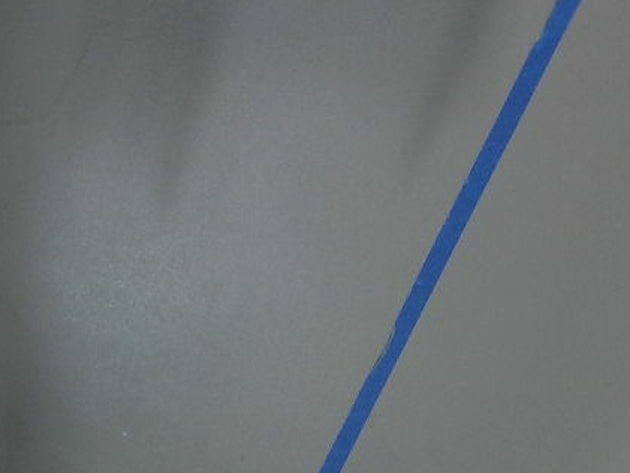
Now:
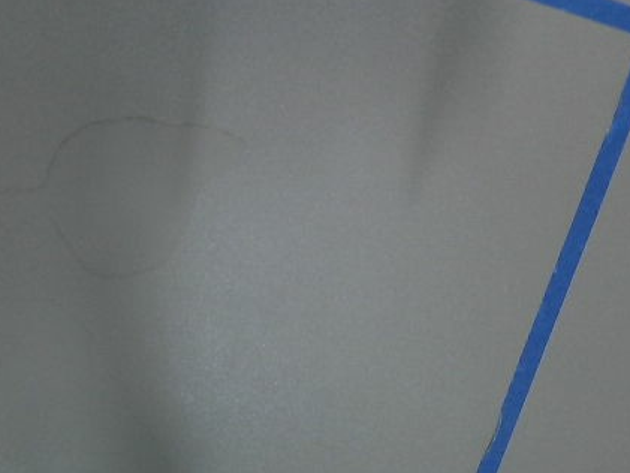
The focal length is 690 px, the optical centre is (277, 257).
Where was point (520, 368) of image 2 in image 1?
[417, 282]
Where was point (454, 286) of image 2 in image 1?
[360, 185]
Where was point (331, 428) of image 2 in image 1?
[214, 325]
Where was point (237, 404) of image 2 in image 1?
[113, 288]
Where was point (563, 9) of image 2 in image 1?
out of view
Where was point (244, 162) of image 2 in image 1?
[147, 11]
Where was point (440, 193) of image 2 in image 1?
[358, 80]
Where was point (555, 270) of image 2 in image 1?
[466, 181]
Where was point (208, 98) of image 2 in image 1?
out of view
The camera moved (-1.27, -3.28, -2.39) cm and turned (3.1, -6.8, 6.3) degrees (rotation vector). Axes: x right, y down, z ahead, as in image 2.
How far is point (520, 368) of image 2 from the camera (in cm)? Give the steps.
In image 1: (417, 282)
Lens distortion: small
Without the rotation = (417, 282) rotated by (-3.1, 6.8, -6.3) degrees = (509, 300)
Shift in y = 300 - 368 = -68 px
Pixels from centre = 300 - 257 = 43 px
Depth = (focal length * move down - pixels from centre * move ahead) / shift = (690 * (-3.28) - 43 * (-2.39)) / (-68) = (-2263.2 - (-102.77)) / (-68) = -2160.43 / (-68) = 31.8 cm
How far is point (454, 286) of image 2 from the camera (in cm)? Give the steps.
In image 1: (360, 185)
Lens distortion: small
Without the rotation = (360, 185) rotated by (-3.1, 6.8, -6.3) degrees = (437, 208)
Shift in y = 208 - 286 = -78 px
Pixels from centre = 208 - 257 = -49 px
Depth = (focal length * move down - pixels from centre * move ahead) / shift = (690 * (-3.28) - (-49) * (-2.39)) / (-78) = (-2263.2 - 117.11) / (-78) = -2380.31 / (-78) = 30.5 cm
